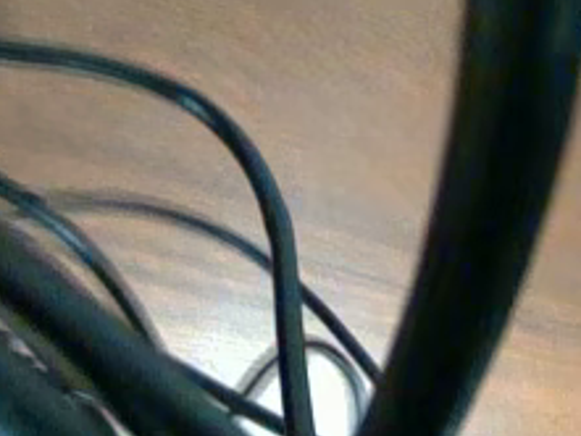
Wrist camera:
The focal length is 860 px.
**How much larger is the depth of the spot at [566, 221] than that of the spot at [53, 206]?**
135 mm

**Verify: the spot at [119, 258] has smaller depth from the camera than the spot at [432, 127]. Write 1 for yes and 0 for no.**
1

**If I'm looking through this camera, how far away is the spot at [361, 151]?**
367 mm

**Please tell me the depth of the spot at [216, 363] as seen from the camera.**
351 mm

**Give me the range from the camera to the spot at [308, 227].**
360 mm

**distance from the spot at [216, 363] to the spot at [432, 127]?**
141 mm

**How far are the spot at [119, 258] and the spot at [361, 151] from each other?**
114 mm

